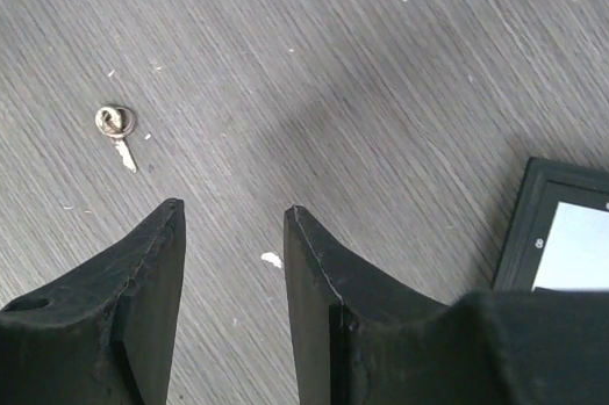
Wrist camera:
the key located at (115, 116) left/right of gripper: left
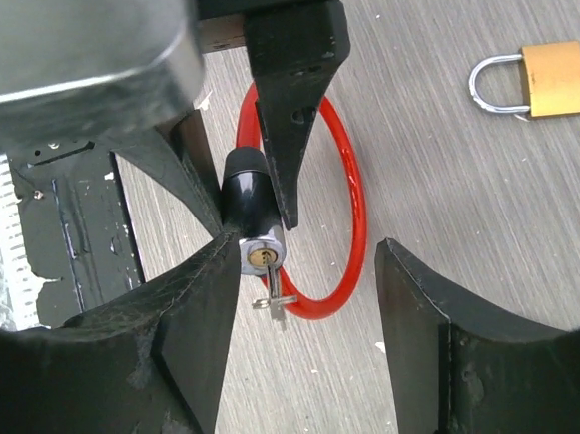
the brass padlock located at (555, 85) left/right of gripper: right
